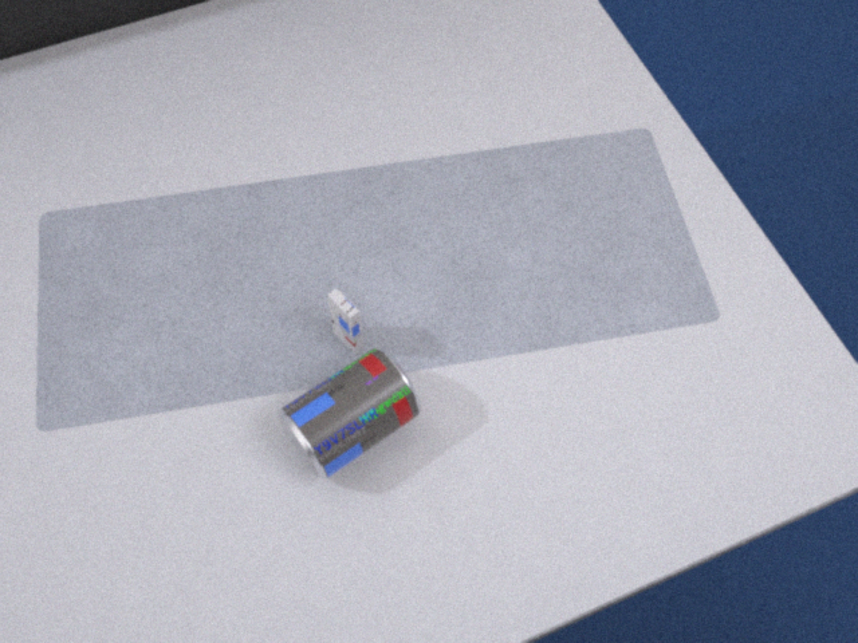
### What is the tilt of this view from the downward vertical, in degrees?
28 deg

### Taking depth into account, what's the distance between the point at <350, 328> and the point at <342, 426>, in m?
0.104 m

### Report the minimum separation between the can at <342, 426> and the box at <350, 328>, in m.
0.023 m

